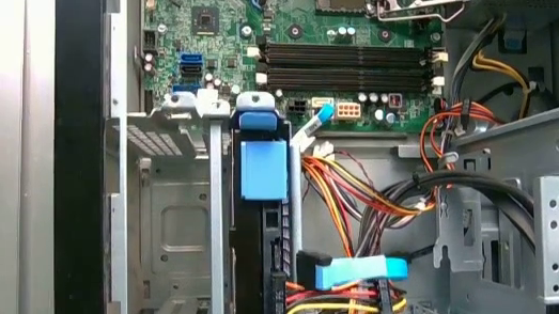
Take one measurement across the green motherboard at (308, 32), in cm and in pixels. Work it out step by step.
True size ≈ 24.5 cm
Opposite edges: (143, 32), (441, 32)
Apparent size = 441 - 143 = 298 px
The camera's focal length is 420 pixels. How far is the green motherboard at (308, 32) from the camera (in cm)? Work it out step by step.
Depth = focal length * true size / apparent size = 420 * 24.5 / 298 = 34.5 cm
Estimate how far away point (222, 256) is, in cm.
19.5
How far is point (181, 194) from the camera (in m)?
0.344
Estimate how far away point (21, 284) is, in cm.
33.3
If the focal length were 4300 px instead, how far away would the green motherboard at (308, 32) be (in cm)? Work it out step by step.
Depth = focal length * true size / apparent size = 4300 * 24.5 / 298 = 353.5 cm
